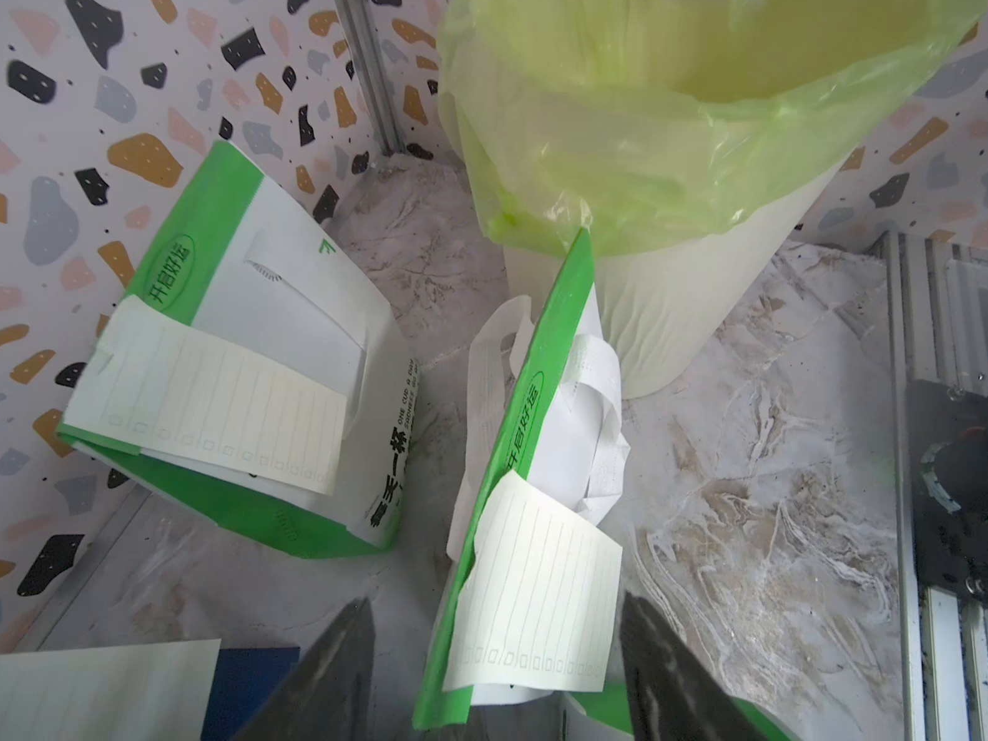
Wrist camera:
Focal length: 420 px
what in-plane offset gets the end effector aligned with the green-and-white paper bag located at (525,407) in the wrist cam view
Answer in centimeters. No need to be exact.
1 cm to the right / 0 cm up.
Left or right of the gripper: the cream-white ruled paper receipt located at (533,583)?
Right.
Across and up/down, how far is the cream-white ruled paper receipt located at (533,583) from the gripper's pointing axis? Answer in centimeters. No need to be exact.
1 cm to the right / 6 cm down.
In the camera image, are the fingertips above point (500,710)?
Yes.
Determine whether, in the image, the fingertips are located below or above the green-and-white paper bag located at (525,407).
Below.
